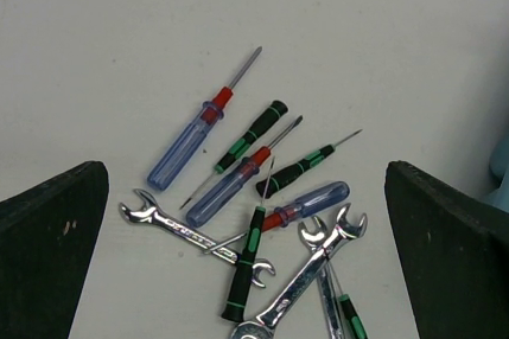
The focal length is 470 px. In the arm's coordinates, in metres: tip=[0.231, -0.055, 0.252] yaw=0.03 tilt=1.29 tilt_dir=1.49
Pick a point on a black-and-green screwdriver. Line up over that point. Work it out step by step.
Black-and-green screwdriver: at (277, 109)
Spot straight below the gripper: (140, 254)
Offset right in the image ≈ 0.120 m
Offset up in the image ≈ 0.142 m
Image right, in the arm's axes = (cos(yaw), sin(yaw)) = (cos(0.03), sin(0.03)) = (1.000, 0.030)
Image up, in the arm's axes = (-sin(yaw), cos(yaw)) = (-0.030, 1.000)
Move = offset right × image right + offset up × image up = 0.120 × (1.000, 0.030) + 0.142 × (-0.030, 1.000) = (0.116, 0.146) m
Goal = tip + move = (0.231, -0.055) + (0.116, 0.146) = (0.347, 0.091) m
Length of the move = √(0.116² + 0.146²) = 0.186 m
Lined up before the move (within 0.02 m)? 0.186 ≥ 0.02, so no
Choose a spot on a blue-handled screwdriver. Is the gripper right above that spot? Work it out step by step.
Blue-handled screwdriver: at (197, 129)
Spot straight below the gripper: (140, 254)
Offset right in the image ≈ 0.040 m
Offset up in the image ≈ 0.110 m
Image right, in the arm's axes = (cos(yaw), sin(yaw)) = (cos(0.03), sin(0.03)) = (1.000, 0.030)
Image up, in the arm's axes = (-sin(yaw), cos(yaw)) = (-0.030, 1.000)
Move = offset right × image right + offset up × image up = 0.040 × (1.000, 0.030) + 0.110 × (-0.030, 1.000) = (0.037, 0.111) m
Goal = tip + move = (0.231, -0.055) + (0.037, 0.111) = (0.268, 0.056) m
Length of the move = √(0.037² + 0.111²) = 0.117 m
Lined up (within 0.02 m)? 0.117 ≥ 0.02, so no
